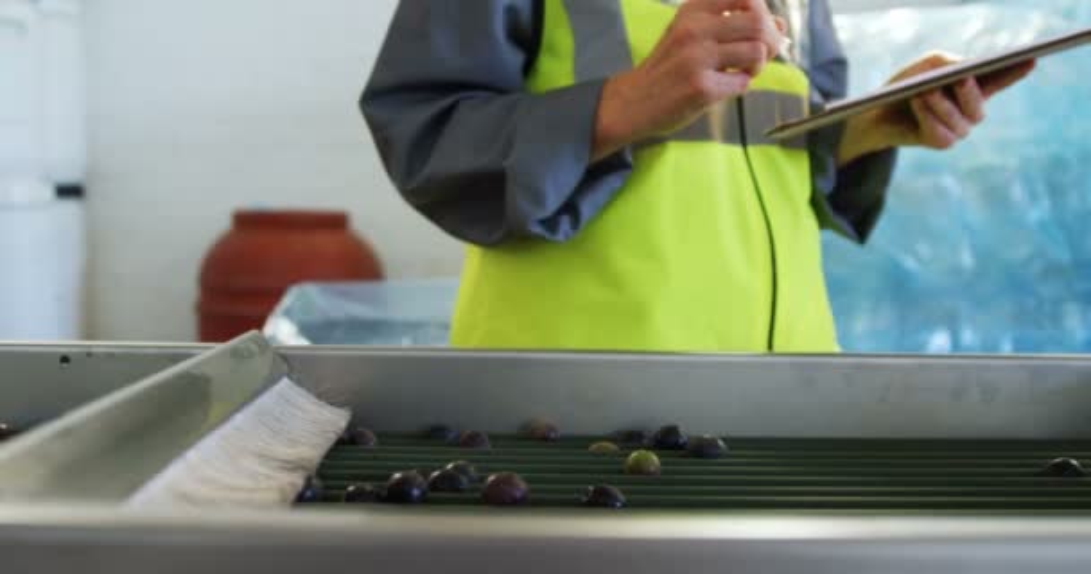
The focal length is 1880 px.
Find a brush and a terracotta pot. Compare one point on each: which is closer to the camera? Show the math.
Brush: pixel (252, 454), depth ~ 129.4 cm
Terracotta pot: pixel (275, 266), depth ~ 351.1 cm
Depths: 129.4 < 351.1
Closer: brush
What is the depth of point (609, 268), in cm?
179.1
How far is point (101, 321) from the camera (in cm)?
403.7
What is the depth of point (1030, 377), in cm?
153.2
